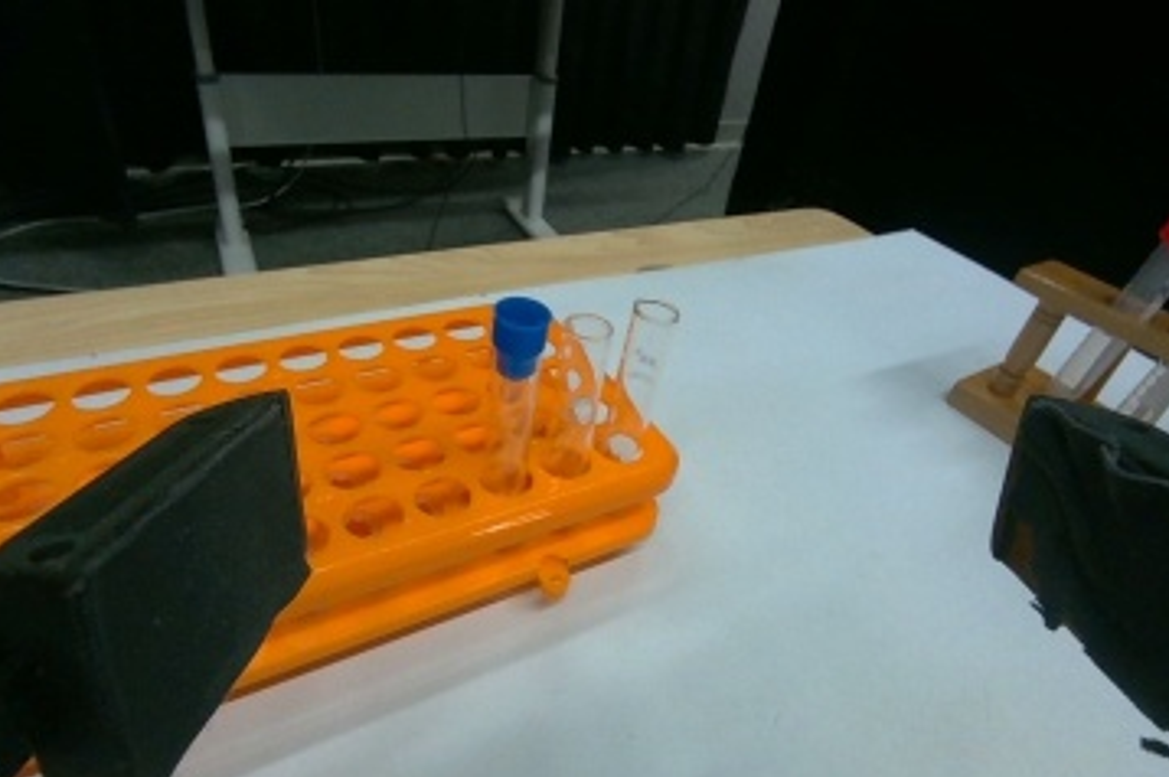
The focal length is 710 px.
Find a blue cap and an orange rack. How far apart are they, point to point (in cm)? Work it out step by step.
Blue cap: at (520, 315), depth ≈ 19.9 cm
Orange rack: at (426, 546), depth ≈ 21.6 cm
Offset in the image plane ≈ 7.5 cm
Depth offset = 21.6 − 19.9 = 1.7 cm
Distance = √(offset in the image plane² + depth offset²) = √(7.5² + 1.7²) = 7.7 cm
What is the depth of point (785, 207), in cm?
154.8
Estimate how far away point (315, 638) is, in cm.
21.2
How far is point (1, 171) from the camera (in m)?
1.487
